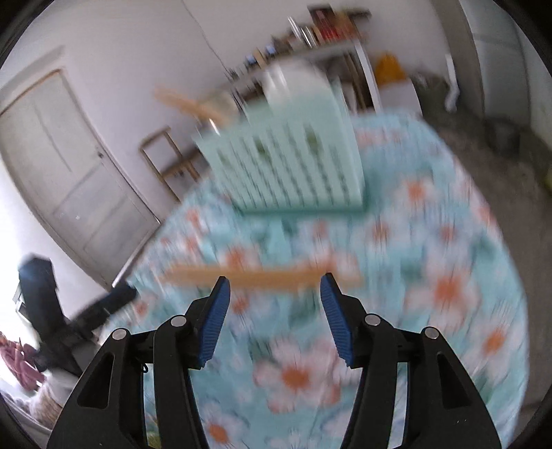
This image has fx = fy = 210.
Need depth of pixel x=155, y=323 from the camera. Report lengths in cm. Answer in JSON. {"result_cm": 23.0}
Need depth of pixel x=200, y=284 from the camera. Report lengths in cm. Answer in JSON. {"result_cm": 24.8}
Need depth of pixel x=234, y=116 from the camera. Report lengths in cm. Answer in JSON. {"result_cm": 20.7}
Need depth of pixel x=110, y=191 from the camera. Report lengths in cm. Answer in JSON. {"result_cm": 141.5}
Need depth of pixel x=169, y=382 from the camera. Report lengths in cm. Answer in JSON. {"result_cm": 4.5}
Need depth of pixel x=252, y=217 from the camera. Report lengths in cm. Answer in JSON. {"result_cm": 30.8}
